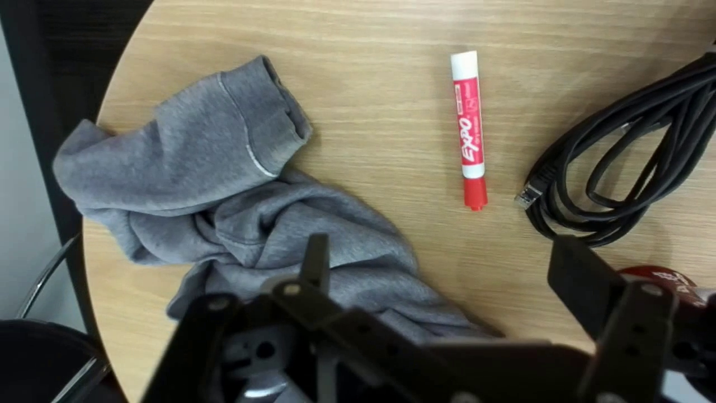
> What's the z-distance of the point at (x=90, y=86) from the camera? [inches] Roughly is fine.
47 in.
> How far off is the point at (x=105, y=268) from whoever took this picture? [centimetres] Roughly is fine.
45 cm.
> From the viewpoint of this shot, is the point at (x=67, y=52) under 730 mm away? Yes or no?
No.
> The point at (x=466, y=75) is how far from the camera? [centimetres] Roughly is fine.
28 cm.
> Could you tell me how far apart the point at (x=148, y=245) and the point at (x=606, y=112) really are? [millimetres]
378 mm.
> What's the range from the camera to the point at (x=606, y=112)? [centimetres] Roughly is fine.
27 cm.
